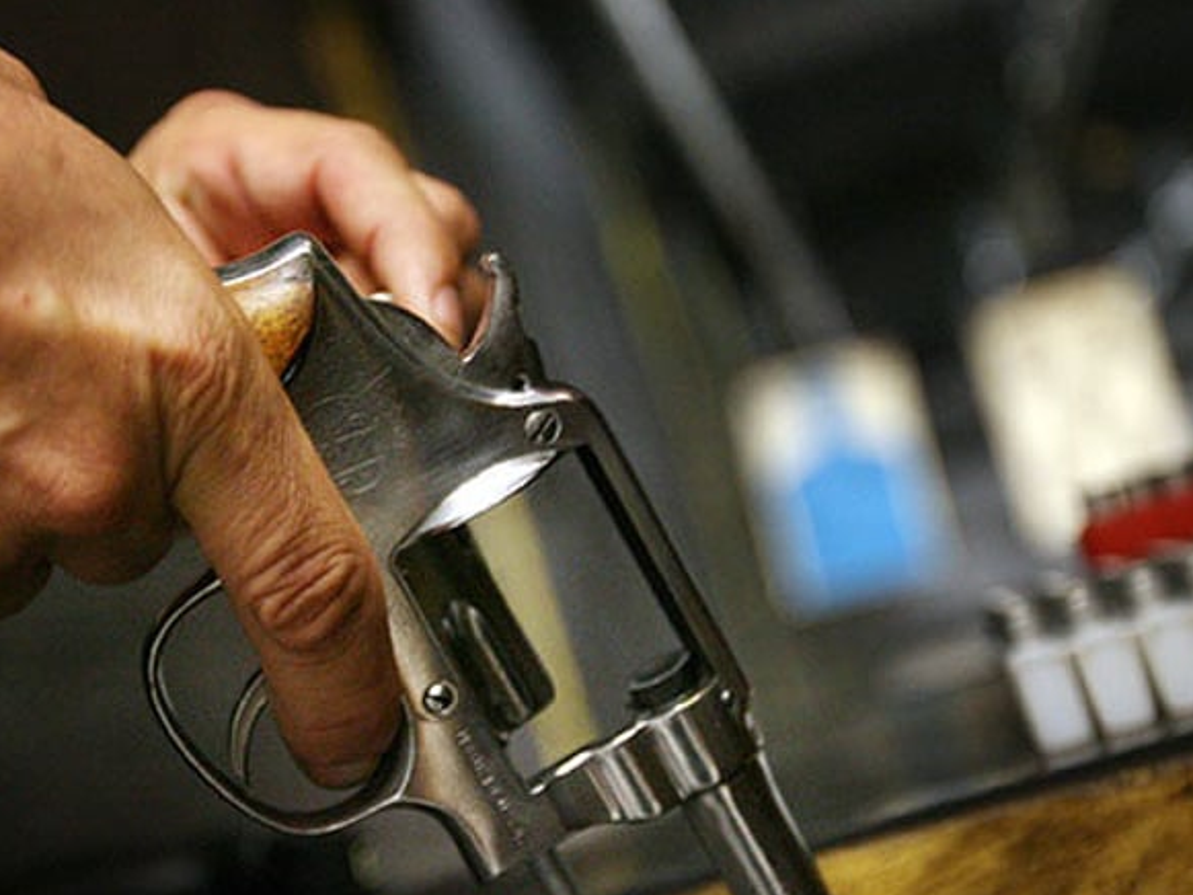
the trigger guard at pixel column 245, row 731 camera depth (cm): 45
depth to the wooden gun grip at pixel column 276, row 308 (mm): 424
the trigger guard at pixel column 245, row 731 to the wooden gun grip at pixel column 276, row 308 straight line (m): 0.07
